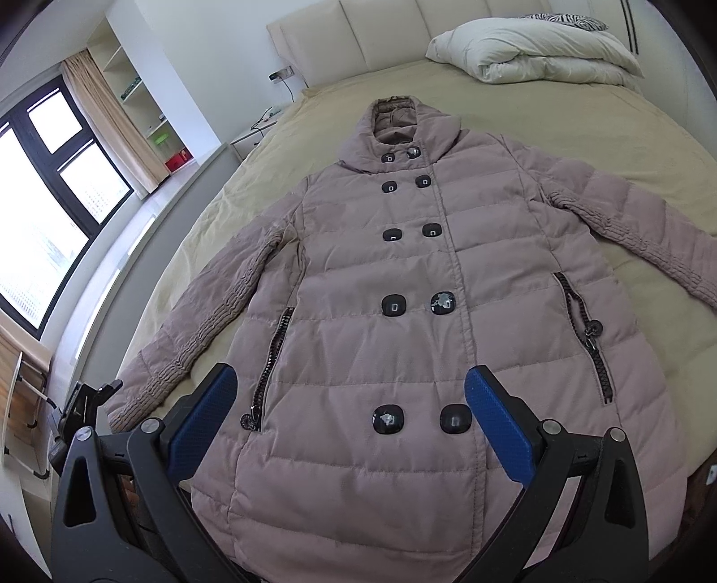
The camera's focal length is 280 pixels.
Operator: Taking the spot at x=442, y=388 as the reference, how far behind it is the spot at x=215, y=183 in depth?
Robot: Approx. 137.4 cm
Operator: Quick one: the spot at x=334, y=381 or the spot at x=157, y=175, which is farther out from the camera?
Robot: The spot at x=157, y=175
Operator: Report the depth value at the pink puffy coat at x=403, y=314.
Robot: Approx. 29.2 cm
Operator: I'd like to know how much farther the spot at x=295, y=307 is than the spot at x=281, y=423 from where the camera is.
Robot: Approx. 9.7 cm
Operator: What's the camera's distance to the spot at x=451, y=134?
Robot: Approx. 46.1 cm
